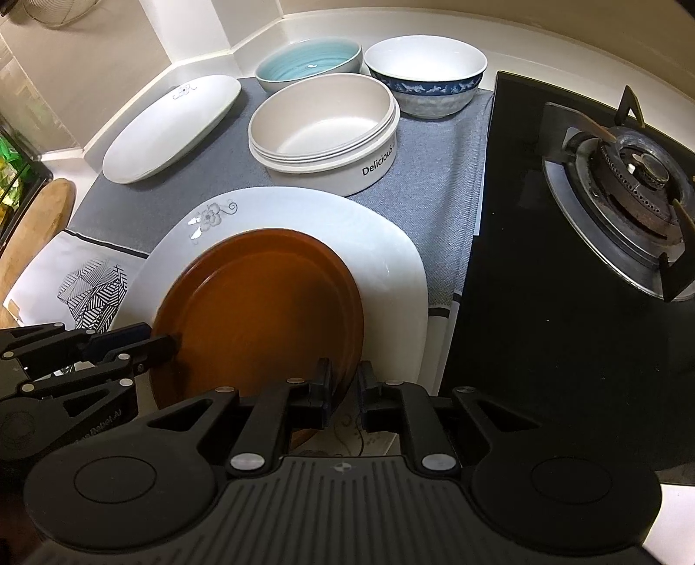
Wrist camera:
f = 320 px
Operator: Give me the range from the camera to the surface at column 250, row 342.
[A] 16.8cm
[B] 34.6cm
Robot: A
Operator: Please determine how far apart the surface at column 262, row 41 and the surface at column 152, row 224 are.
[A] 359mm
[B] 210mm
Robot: A
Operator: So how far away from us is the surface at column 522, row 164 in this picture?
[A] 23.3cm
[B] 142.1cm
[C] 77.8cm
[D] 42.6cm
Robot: A
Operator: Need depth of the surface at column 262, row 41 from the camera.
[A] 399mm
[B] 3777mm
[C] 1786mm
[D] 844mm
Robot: A
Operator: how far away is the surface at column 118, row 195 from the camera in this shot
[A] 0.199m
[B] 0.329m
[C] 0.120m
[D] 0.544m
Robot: B
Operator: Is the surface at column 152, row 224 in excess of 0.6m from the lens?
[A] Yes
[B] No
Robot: B
